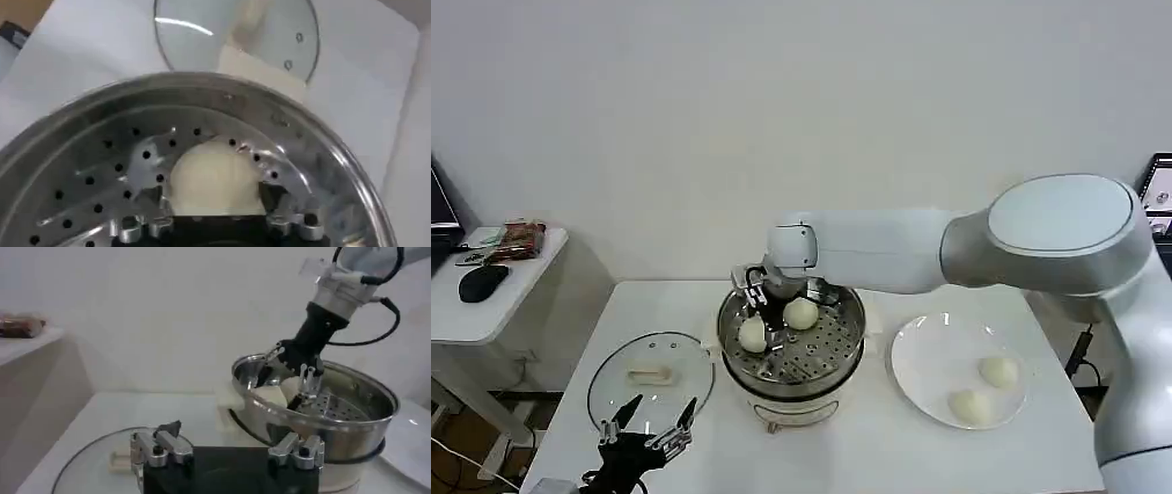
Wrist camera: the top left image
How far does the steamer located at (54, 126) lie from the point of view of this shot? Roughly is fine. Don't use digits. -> Fourteen centimetres
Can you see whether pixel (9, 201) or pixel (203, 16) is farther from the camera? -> Pixel (203, 16)
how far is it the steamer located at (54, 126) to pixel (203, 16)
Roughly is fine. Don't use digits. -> Thirty-four centimetres
